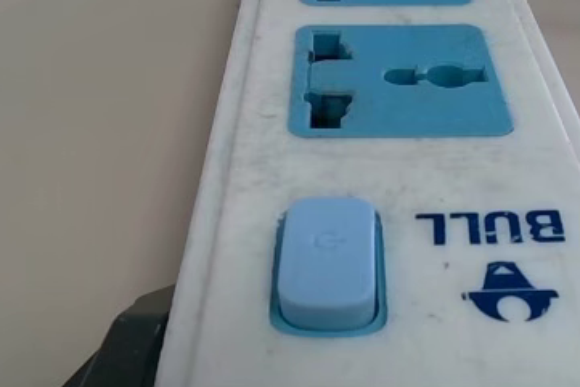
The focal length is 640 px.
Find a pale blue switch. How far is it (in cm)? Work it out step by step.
Location: (326, 270)
Edges: (277, 264), (376, 264)
Span in pixels = 376 - 277 = 99 px
Real span ≈ 1.1 cm
Distance = focal length × real span / span in pixels = 640 × 1.1 / 99 = 7.1 cm
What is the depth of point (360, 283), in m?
0.069
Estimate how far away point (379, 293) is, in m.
0.073
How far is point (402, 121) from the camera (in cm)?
9.5
